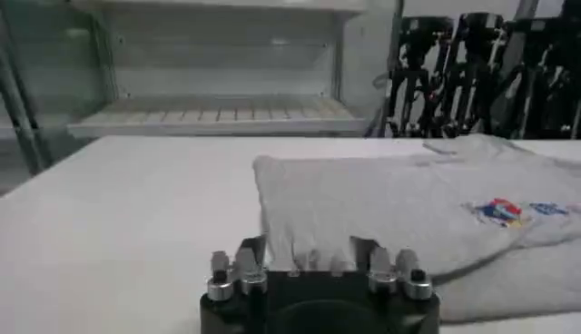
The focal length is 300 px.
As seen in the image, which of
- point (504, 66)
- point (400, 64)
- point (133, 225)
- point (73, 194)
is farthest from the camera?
point (504, 66)

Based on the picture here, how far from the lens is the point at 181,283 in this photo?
26.0 centimetres

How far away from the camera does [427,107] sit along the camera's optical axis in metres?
1.044

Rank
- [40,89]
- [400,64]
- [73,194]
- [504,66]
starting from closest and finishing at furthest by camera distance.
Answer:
[73,194], [40,89], [400,64], [504,66]

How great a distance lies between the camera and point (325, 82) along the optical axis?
1.301 metres

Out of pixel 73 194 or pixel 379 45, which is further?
pixel 379 45

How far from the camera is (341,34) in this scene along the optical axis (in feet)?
3.938

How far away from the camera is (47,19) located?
0.827 metres

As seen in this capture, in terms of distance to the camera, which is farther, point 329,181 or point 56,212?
point 329,181

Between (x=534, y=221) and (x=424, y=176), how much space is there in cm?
14.8

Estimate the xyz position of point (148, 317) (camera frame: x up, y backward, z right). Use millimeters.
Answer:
(-112, -228, -110)

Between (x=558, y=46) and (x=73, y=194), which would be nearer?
(x=73, y=194)

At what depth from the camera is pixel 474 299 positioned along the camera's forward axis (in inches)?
9.48

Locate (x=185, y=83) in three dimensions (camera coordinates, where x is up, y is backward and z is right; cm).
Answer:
(35.3, -121.1, -42.9)

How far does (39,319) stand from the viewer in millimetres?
223

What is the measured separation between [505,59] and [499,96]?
0.164 m

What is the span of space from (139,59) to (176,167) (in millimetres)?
891

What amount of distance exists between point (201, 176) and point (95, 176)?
151 mm

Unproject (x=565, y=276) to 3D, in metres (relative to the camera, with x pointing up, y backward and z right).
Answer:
(-0.094, -0.268, 0.245)

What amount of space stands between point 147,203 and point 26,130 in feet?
2.080

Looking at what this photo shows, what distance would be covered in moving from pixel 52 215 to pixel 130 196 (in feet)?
0.270

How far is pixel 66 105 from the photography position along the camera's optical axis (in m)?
0.886

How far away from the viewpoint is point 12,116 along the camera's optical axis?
739 mm
